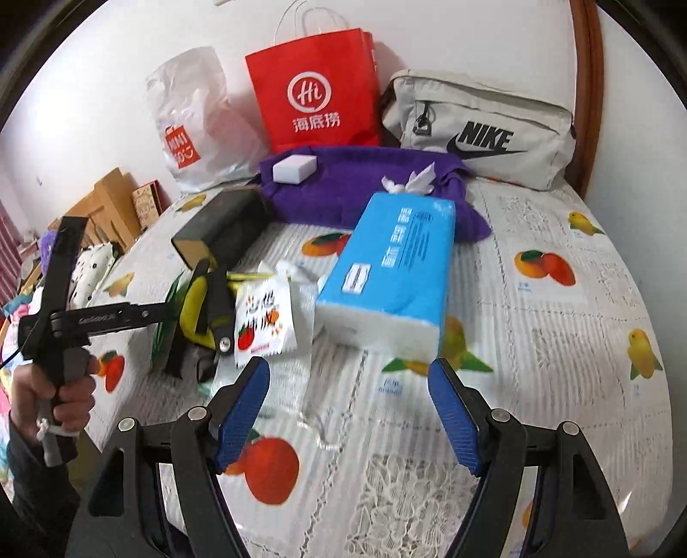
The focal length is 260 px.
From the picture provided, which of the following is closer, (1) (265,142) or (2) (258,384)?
(2) (258,384)

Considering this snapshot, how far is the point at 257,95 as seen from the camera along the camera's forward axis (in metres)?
0.395

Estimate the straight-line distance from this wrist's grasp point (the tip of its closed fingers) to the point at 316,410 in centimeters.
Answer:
7.7

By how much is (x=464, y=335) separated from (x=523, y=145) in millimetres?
352

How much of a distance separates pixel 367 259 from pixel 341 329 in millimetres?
55

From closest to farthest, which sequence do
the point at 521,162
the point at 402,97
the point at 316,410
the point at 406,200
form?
the point at 316,410, the point at 406,200, the point at 521,162, the point at 402,97

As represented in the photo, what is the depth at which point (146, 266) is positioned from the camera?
0.357m

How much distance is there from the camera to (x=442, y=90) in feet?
1.050

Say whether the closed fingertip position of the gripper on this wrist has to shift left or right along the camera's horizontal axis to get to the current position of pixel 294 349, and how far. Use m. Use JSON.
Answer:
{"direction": "left", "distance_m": 0.038}

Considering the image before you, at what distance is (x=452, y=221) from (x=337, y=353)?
0.154 m

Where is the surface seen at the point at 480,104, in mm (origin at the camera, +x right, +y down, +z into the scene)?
(214, -306, 311)

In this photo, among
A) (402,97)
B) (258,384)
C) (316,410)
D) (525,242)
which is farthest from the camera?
(402,97)

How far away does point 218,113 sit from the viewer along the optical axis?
382 millimetres

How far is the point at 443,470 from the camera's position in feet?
0.451

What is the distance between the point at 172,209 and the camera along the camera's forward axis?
1.619 feet

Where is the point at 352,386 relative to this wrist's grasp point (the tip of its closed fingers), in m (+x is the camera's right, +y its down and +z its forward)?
(0.001, 0.035, 0.061)

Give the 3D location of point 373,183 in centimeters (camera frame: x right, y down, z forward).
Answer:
(3.8, -17.0, 38.9)

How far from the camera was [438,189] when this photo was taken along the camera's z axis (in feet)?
1.153

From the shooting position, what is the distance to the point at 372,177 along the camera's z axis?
40.4cm

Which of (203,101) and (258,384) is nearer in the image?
(258,384)

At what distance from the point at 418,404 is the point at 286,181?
15.25 inches

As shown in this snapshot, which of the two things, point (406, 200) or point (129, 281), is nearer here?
point (406, 200)

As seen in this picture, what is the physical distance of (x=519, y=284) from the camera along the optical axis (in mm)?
229

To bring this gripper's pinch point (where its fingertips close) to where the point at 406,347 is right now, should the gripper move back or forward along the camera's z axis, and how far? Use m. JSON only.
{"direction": "forward", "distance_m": 0.056}

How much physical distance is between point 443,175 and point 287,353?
1.086 feet

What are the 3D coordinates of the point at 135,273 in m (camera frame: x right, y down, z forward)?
(-0.375, -0.032, 0.350)

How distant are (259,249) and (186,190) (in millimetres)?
395
